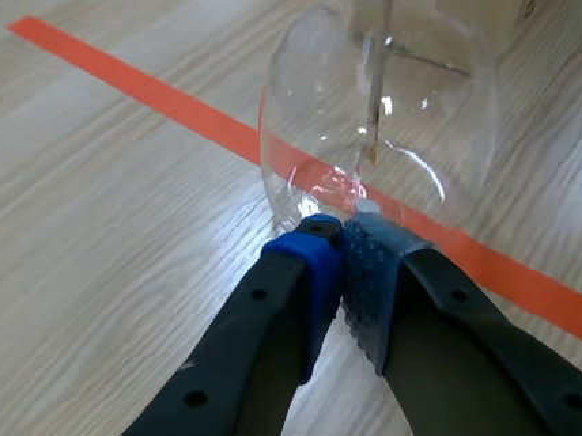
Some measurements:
When you look at this photo, can you tell me which of the two, the point at (488, 181) or the inner rod at (377, 83), is positioned farther away from the camera that took it? Reply in plain English.
Answer: Of the point at (488, 181) and the inner rod at (377, 83), the one with the larger depth is the point at (488, 181).
When you look at this photo, can you tell me which of the two, the point at (433, 7) or the point at (479, 222), is positioned farther away from the camera that took it? Reply in plain English.
Answer: Of the point at (433, 7) and the point at (479, 222), the one with the larger depth is the point at (479, 222).
When you look at this photo, can you tell me which of the two, the point at (142, 336) or the point at (275, 10), is positioned farther away from the camera that took it? Reply in plain English.
Answer: Of the point at (142, 336) and the point at (275, 10), the one with the larger depth is the point at (275, 10).
When you look at this photo, can you tell me which of the two, the point at (249, 361) or the point at (106, 246), is positioned farther away from the camera that took it? Reply in plain English.
Answer: Of the point at (249, 361) and the point at (106, 246), the one with the larger depth is the point at (106, 246).
What is the distance between the inner rod at (377, 83) and the point at (275, 10), measured point to point? I need it in cm. No need to be exact. Reply in plain English.
Answer: Straight-line distance, the inner rod at (377, 83) to the point at (275, 10): 22 centimetres.
